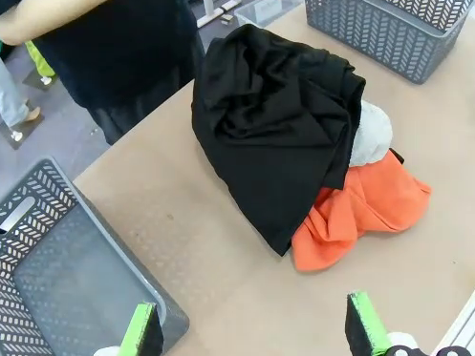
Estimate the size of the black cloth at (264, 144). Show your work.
Physical size ~ 23.5 cm
Endpoints: (242, 211), (300, 44)
Size in the image = sqrt((300 - 242)**2 + (211 - 44)**2) = 177 px
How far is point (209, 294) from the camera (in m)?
0.451
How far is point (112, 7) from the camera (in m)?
0.545
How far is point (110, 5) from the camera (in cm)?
53.7
